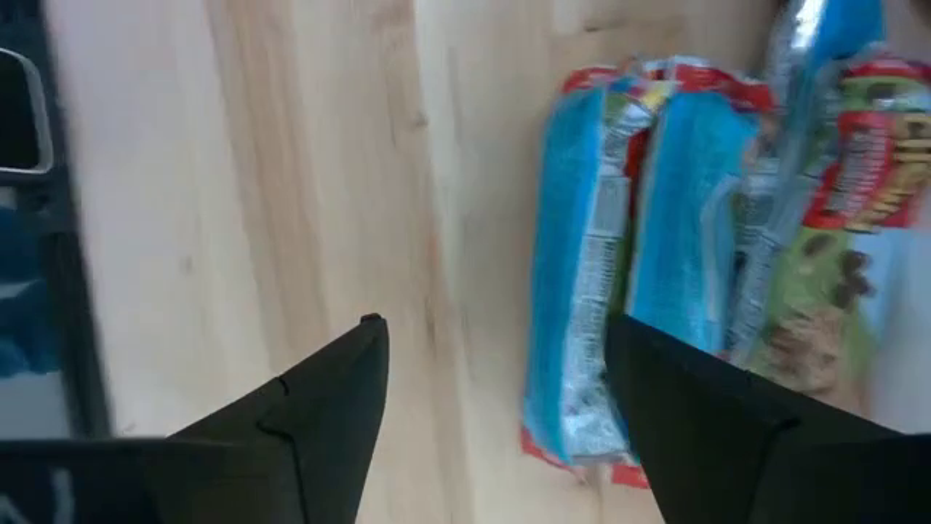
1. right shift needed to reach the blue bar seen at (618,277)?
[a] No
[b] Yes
[b]
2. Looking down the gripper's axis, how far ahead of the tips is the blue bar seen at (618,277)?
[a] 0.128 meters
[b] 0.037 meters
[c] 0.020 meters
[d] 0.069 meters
[b]
